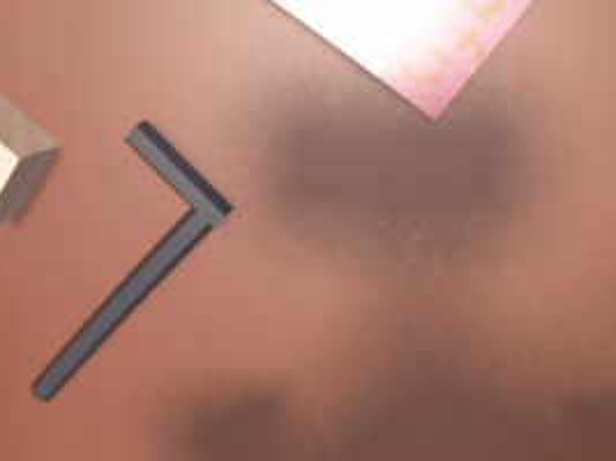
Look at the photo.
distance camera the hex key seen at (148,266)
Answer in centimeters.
15.9 cm or so.

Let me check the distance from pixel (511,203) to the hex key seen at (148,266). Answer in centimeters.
That's roughly 8.7 cm.

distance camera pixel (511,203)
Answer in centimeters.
Close to 15.3 cm.

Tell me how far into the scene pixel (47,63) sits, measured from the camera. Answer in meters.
Looks like 0.155 m.

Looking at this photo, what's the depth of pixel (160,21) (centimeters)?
Looks like 15.1 cm.

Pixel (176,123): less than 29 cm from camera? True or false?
true

